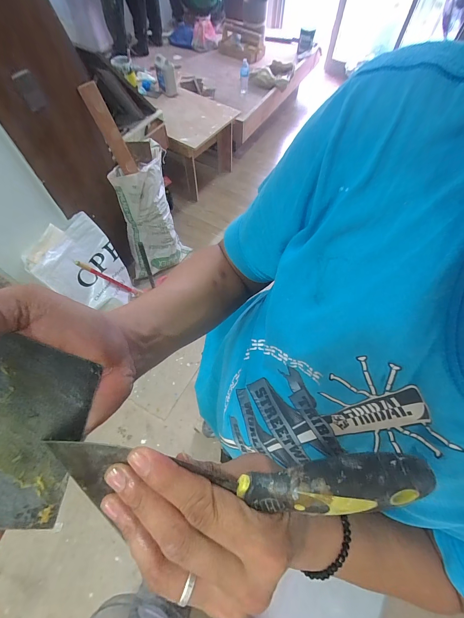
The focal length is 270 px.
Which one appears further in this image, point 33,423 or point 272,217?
point 272,217

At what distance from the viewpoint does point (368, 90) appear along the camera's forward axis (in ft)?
0.58

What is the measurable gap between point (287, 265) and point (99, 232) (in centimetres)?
158.5

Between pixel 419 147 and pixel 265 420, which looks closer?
pixel 419 147

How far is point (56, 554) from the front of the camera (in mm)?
1316

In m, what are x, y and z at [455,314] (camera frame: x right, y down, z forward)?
(0.138, 0.004, 0.168)

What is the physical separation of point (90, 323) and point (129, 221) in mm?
1784

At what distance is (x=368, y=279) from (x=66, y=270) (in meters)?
1.61

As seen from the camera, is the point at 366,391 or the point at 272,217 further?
the point at 272,217

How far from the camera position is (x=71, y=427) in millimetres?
174

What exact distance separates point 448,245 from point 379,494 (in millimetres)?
150

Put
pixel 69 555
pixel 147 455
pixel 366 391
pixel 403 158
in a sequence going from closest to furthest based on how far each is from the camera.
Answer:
pixel 147 455 → pixel 403 158 → pixel 366 391 → pixel 69 555

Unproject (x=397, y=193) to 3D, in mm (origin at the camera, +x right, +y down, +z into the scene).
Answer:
(111, -78, 184)

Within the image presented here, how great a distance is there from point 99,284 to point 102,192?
0.53 m

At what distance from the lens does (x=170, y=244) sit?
1988 millimetres

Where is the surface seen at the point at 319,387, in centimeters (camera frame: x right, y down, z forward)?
(8.3, 7.4, 25.7)

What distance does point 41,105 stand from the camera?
1164 millimetres

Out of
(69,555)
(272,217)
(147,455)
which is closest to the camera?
(147,455)

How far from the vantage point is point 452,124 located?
162 millimetres

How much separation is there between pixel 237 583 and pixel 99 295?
5.558ft

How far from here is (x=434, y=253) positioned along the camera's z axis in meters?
0.17

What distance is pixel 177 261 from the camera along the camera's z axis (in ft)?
6.91

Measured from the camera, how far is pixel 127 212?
5.636 ft
